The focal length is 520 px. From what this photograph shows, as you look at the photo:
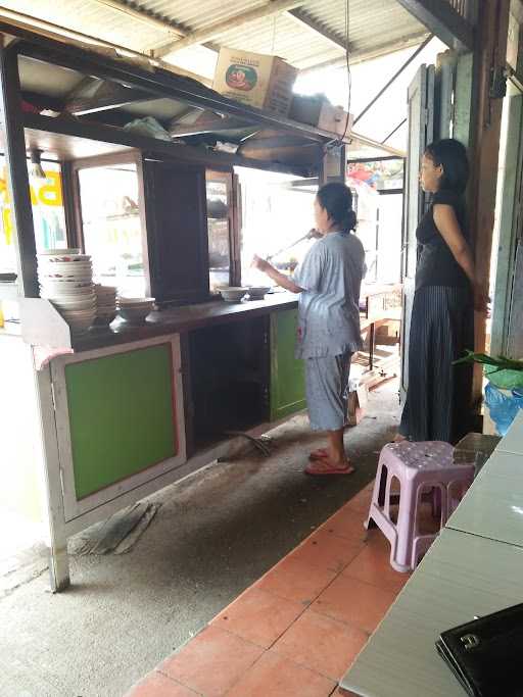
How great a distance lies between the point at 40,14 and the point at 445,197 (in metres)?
2.82

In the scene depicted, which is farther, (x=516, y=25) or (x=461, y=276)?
(x=516, y=25)

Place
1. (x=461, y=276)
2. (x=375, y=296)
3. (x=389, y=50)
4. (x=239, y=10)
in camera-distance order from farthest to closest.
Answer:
(x=375, y=296)
(x=389, y=50)
(x=239, y=10)
(x=461, y=276)

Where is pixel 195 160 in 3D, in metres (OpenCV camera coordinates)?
(-0.40, -1.14, 3.14)

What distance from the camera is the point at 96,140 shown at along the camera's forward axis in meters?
2.60

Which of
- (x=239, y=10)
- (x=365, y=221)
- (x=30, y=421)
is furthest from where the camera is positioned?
(x=365, y=221)

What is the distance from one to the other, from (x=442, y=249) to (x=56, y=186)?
2.33 meters

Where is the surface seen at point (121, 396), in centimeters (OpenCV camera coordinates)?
(-64, 22, 236)

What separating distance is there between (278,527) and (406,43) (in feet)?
13.9

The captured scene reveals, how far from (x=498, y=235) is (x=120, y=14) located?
3.48 metres

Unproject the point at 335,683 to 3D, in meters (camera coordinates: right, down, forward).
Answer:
(0.23, 1.04, 1.61)

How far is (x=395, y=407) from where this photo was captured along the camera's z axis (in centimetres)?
466

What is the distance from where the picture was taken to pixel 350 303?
9.82ft

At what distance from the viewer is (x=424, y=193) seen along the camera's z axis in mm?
3414

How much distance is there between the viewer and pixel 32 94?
2.66m

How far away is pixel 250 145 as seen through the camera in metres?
3.63

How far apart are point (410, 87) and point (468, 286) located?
177 cm

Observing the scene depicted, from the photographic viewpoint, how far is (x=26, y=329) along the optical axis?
2068 millimetres

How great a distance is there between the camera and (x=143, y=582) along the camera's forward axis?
7.53ft

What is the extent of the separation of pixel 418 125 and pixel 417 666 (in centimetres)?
356

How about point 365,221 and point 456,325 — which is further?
point 365,221

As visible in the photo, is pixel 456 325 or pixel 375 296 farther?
pixel 375 296

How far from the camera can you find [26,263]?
6.64 feet
